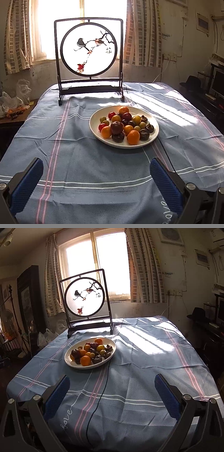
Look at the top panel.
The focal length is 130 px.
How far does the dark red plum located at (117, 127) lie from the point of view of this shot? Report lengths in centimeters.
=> That's 40.3 centimeters.
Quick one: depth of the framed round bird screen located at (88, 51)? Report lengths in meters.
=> Roughly 0.631 meters from the viewpoint.
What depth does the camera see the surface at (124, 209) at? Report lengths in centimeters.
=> 21.8 centimeters from the camera.
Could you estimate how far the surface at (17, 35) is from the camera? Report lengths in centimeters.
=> Depth: 89.8 centimeters.
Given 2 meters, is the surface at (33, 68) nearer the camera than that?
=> yes
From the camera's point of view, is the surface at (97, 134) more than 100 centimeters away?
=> no
